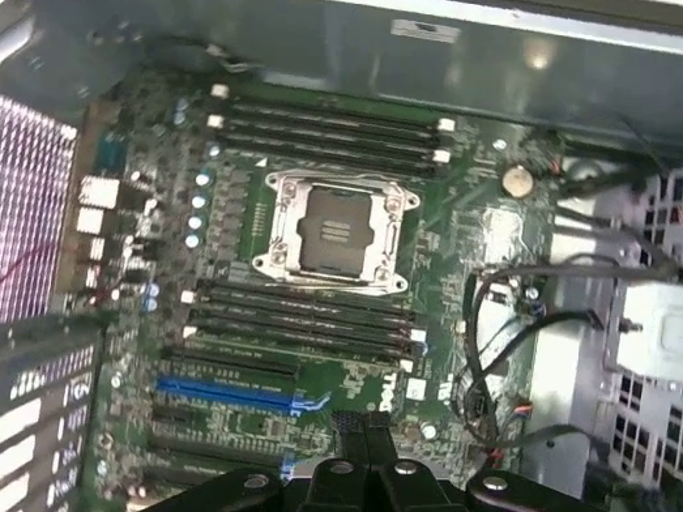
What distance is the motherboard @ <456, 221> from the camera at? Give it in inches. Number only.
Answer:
13.4
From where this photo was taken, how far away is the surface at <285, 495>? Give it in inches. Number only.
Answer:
4.0
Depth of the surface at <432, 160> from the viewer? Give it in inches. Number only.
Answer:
13.0
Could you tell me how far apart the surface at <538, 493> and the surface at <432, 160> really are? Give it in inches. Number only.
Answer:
10.1
